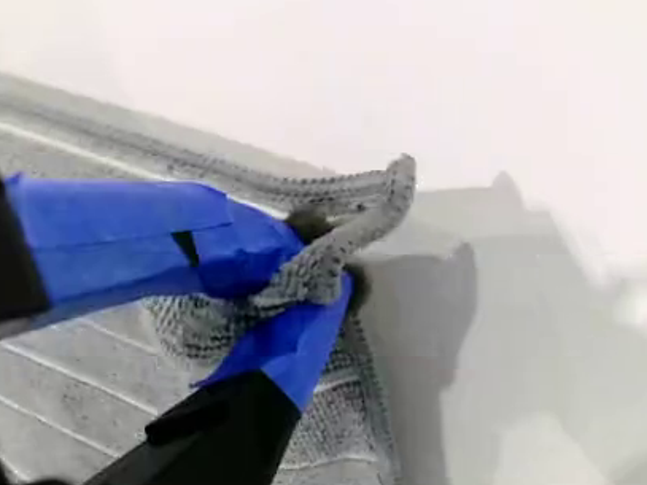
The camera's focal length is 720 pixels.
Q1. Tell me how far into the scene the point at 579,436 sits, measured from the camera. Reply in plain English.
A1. The estimated depth of the point at 579,436 from the camera is 17.3 centimeters.

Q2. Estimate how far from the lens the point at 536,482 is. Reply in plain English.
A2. Relative to the camera, the point at 536,482 sits at a depth of 18.4 centimeters.

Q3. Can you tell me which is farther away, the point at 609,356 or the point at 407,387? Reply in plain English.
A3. Looking at the point at 609,356 and the point at 407,387, the one further back is the point at 407,387.

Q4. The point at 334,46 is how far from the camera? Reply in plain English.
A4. The distance between the lens and the point at 334,46 is 18.3 centimeters.

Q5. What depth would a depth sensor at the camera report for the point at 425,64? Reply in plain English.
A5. The depth at the point at 425,64 is 17.1 centimeters.

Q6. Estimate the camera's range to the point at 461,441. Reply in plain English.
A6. The point at 461,441 lies at roughly 19.3 centimeters from the camera.

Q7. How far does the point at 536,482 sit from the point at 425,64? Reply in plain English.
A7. The distance from the point at 425,64 to the point at 536,482 is 11.0 centimeters.

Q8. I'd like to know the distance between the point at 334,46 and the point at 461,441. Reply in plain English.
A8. Between the point at 334,46 and the point at 461,441, the distance is 10.9 centimeters.

